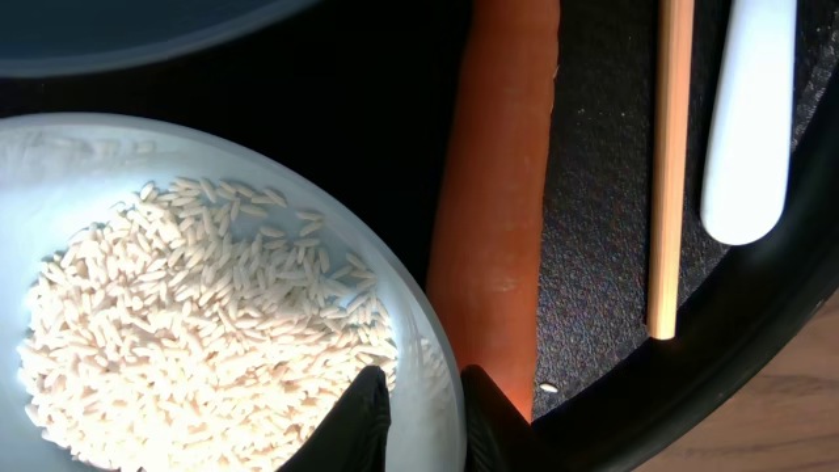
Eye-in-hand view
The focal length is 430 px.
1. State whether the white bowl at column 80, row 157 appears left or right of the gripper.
left
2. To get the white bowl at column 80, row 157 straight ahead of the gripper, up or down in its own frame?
up
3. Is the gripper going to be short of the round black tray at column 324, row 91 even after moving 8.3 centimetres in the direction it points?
no
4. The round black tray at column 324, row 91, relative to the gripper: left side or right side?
left
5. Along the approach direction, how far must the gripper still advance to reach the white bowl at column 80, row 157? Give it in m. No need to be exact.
0.02 metres
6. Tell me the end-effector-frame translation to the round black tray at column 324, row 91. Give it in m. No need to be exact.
0.02 metres to the left, 0.06 metres up and 0.04 metres forward
